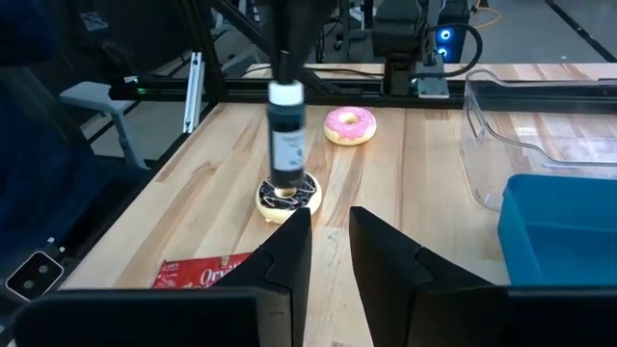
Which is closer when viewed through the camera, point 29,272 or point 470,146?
point 29,272

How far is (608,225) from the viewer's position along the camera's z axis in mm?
327

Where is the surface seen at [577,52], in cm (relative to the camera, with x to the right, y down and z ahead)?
(210.5, -92.3, 240.7)

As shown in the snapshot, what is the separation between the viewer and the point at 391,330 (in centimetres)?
7.1

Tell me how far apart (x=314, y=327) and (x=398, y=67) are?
424 mm

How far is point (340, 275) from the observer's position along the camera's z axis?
0.330m

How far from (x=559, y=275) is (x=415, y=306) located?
0.342 meters

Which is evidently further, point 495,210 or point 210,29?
point 210,29

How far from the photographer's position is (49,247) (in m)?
0.352

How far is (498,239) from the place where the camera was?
0.341 meters

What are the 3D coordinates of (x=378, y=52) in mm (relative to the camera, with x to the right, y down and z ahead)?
(118, -196, 516)

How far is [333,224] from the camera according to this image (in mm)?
382

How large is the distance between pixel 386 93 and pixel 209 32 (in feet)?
1.108

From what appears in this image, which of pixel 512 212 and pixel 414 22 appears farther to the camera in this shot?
pixel 414 22

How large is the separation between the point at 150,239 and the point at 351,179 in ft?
0.894

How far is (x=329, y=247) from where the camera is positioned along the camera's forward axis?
1.176 ft

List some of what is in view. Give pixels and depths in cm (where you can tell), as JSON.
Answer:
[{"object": "clear container", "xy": [540, 107]}, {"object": "chocolate donut", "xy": [290, 200], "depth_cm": 38.0}, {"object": "dark bottle", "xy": [286, 136], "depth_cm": 27.0}]

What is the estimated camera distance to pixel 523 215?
34.3cm
